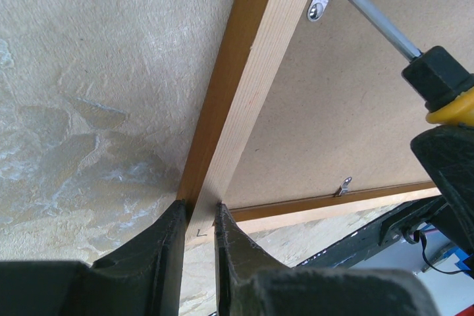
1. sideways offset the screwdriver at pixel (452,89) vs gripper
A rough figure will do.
8 cm to the right
